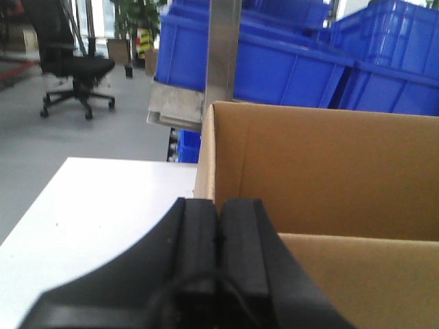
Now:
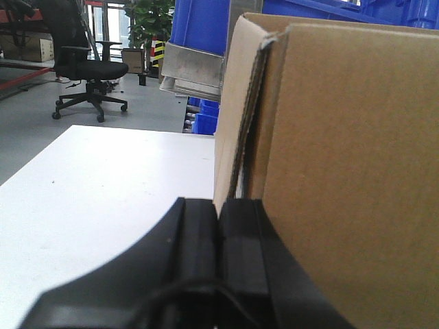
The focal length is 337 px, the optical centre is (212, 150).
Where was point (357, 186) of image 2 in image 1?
out of view
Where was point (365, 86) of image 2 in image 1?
hidden
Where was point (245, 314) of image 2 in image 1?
on the gripper
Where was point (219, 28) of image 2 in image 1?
[199, 68]
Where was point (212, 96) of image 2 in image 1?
[194, 127]
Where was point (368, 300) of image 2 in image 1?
out of view
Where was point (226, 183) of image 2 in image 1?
hidden
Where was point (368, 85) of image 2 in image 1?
hidden
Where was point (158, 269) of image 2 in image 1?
on the gripper
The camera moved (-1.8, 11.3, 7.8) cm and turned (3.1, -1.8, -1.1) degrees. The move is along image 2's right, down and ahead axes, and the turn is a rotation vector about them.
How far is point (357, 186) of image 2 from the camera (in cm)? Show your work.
Same point in image 1: out of view, so can't triangulate
Estimated depth ≈ 11.0 cm
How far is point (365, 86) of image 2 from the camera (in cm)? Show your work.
Same point in image 1: hidden, so can't triangulate
Estimated depth ≈ 10.2 cm
